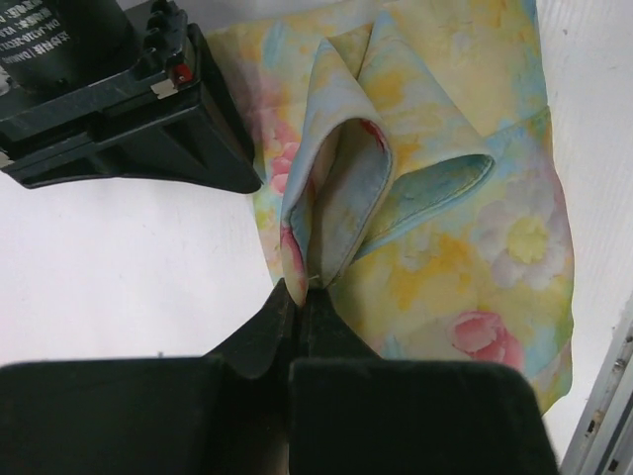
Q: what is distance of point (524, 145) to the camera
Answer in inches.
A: 7.6 inches
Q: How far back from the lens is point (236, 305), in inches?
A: 12.3 inches
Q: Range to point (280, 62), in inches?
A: 8.7 inches
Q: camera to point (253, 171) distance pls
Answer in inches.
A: 9.2 inches
